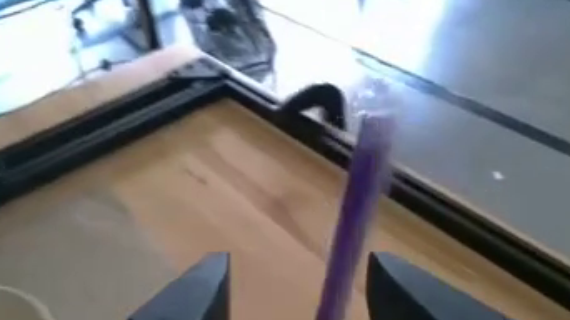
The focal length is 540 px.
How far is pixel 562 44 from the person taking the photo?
256.0 cm

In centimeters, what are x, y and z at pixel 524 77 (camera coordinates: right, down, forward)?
(100.2, -34.5, 234.9)

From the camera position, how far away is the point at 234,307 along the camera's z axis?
1.369ft

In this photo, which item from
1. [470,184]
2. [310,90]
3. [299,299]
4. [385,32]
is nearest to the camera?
[299,299]

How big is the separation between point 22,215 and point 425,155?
1637 mm

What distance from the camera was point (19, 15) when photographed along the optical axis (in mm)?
3272

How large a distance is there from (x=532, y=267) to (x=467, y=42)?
2.430 meters

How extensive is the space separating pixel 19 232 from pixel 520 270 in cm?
44.7

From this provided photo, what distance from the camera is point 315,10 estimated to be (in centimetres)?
311.1

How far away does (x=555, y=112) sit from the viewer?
6.987 feet

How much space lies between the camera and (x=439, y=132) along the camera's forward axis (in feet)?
6.852

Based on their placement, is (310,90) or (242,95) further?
(242,95)

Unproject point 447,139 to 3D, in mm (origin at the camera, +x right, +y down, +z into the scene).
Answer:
(597, -75, 2045)

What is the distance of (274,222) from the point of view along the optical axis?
492 millimetres

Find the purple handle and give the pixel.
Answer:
[354, 212]

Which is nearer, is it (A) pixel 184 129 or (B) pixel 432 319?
(B) pixel 432 319

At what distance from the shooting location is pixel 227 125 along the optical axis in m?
0.630

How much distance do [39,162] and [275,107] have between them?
0.268m
